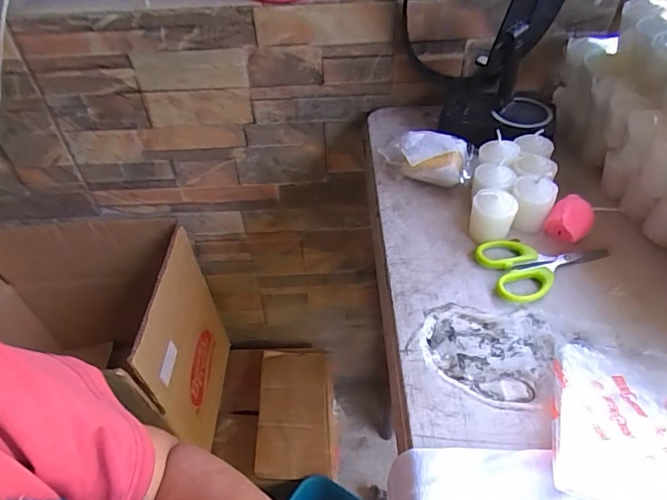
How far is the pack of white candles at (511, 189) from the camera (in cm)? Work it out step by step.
Edges: (499, 132), (499, 239)
True size ≈ 10.3 cm
Size in the image = 239 - 132 = 107 px
Focal length ≈ 480 px
Distance = focal length × true size / size in the image = 480 × 10.3 / 107 = 46.2 cm
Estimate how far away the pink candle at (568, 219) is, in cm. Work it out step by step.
Edges: (583, 198), (558, 240)
True size ≈ 4.3 cm
Size in the image = √((583 - 558)² + (240 - 198)²) = 49 px
Distance = focal length × true size / size in the image = 480 × 4.3 / 49 = 42.1 cm
